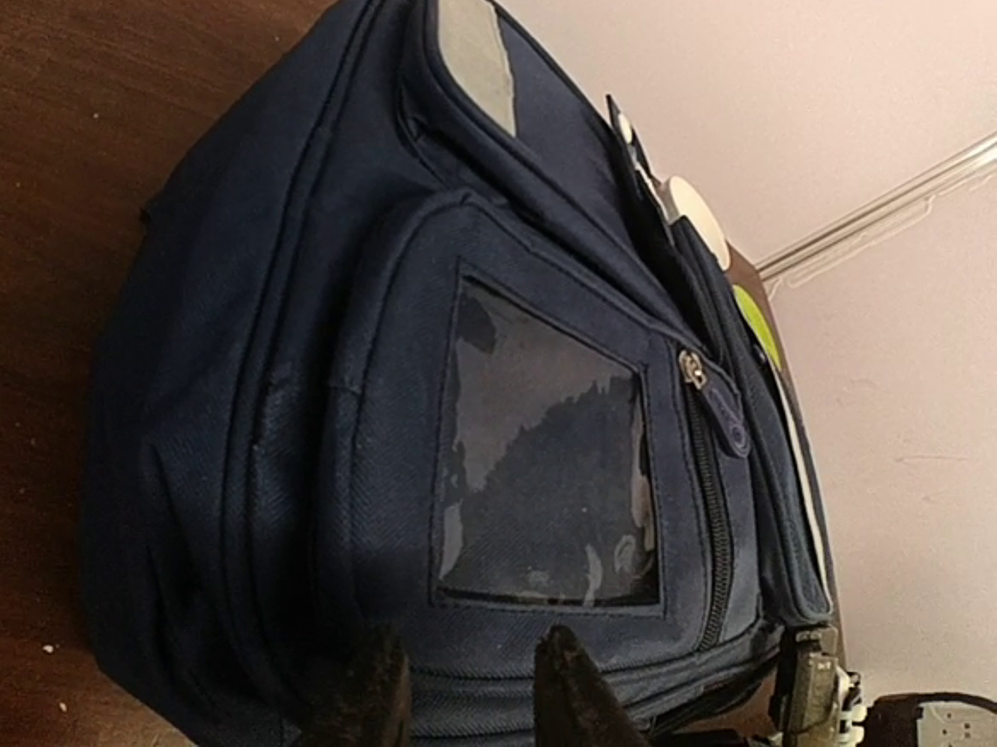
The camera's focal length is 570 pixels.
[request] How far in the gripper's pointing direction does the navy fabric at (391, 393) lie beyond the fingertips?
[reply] 0.041 m
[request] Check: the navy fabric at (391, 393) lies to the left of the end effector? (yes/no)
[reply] yes
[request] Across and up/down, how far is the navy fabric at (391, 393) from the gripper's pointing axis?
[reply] left: 0.017 m, up: 0.030 m
